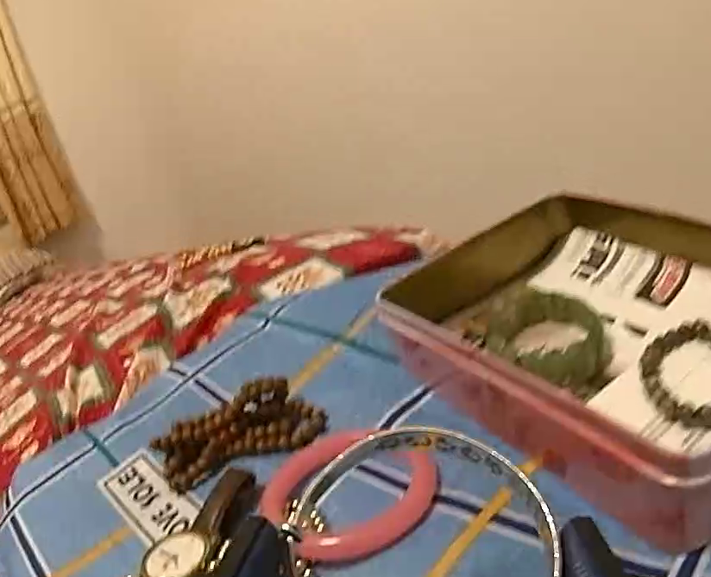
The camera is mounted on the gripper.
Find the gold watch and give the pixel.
<168, 562>
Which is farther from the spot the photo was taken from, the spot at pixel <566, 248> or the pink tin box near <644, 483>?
The spot at pixel <566, 248>.
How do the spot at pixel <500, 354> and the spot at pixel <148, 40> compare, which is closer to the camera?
The spot at pixel <500, 354>.
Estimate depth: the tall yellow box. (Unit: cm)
Not found.
